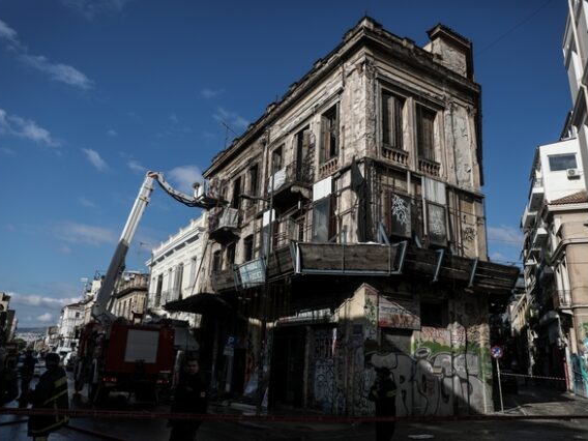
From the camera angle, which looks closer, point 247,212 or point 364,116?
point 364,116

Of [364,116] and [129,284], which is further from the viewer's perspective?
[129,284]

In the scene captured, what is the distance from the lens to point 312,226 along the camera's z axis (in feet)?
55.2

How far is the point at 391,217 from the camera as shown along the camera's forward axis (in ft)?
50.1

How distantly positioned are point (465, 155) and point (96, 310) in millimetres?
17514

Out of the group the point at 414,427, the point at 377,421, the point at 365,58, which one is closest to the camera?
the point at 377,421

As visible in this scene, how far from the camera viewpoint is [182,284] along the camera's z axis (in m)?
31.8

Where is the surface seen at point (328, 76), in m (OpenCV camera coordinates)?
(1.43, -5.94, 18.48)

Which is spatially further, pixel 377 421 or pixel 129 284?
pixel 129 284

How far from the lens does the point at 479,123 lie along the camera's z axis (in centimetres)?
2086

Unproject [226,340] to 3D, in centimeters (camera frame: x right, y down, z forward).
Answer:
(-333, 588, 2219)

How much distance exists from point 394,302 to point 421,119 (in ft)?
25.7

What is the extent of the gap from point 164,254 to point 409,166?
24936mm

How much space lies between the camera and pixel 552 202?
3108 cm

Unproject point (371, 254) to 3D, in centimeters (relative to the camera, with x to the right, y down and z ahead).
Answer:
(229, 100, 1333)

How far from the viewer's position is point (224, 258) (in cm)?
2479

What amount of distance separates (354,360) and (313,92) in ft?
37.2

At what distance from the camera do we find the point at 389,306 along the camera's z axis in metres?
14.2

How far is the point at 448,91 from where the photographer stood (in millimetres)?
18894

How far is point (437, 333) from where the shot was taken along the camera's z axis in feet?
49.8

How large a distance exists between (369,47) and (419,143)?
414 cm

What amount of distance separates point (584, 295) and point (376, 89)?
835 inches

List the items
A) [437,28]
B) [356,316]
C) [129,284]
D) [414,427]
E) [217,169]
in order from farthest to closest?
[129,284] > [217,169] > [437,28] > [356,316] > [414,427]
